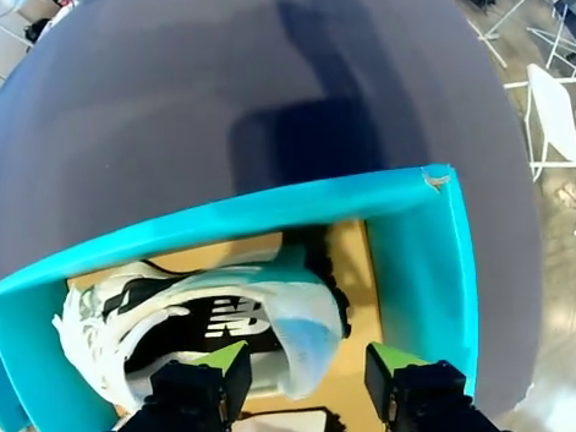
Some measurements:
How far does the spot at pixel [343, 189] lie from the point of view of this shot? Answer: 83 millimeters
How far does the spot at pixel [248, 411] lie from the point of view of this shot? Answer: 208 millimeters
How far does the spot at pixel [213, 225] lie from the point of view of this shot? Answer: 85 millimeters
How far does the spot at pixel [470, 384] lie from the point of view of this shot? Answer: 72 millimeters
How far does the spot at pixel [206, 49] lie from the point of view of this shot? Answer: 242 millimeters
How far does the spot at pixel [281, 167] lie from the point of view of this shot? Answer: 226 millimeters
